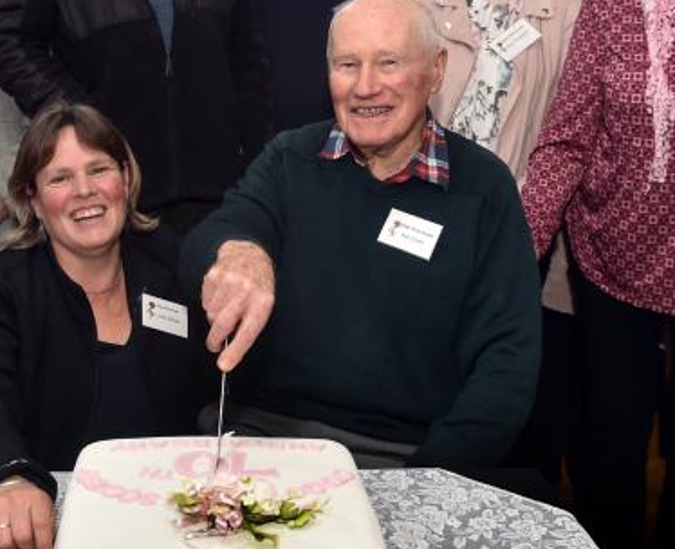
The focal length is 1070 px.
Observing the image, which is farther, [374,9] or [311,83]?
[311,83]

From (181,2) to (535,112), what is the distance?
2.82 feet

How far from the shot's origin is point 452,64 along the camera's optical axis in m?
2.48

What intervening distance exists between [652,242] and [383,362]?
71 cm

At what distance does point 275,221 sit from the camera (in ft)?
6.01

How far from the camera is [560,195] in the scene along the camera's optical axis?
2.23m

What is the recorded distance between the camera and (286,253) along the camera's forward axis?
182cm

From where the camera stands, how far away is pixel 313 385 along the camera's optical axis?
182 cm

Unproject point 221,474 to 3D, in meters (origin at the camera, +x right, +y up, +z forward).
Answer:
(-0.13, -0.22, 1.21)

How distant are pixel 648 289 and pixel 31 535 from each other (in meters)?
1.42

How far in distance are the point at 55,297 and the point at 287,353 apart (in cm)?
40

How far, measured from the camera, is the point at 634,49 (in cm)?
213

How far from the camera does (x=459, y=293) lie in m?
1.79

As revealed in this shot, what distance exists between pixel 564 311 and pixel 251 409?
101 cm

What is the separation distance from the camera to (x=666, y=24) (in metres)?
2.11

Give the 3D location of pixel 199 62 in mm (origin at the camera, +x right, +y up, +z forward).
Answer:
(-323, 496, 2467)

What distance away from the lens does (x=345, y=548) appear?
3.49ft

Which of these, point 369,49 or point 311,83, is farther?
point 311,83

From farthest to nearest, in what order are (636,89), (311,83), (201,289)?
(311,83) > (636,89) > (201,289)

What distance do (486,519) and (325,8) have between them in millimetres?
1955

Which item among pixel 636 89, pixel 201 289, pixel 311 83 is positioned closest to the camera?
pixel 201 289

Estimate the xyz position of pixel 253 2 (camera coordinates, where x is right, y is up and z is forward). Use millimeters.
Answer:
(-220, 712, 2761)
